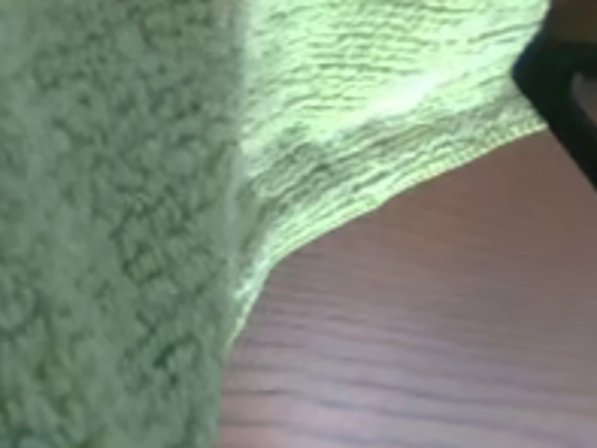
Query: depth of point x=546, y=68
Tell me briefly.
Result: Approximately 28.0 centimetres.
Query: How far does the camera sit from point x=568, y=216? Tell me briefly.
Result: Somewhere near 36.6 centimetres.
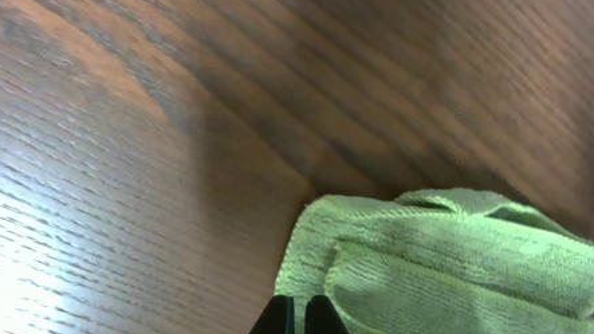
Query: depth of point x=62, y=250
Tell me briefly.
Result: Approximately 15.5 centimetres.
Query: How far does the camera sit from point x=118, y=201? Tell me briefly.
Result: Somewhere near 15.9 centimetres.
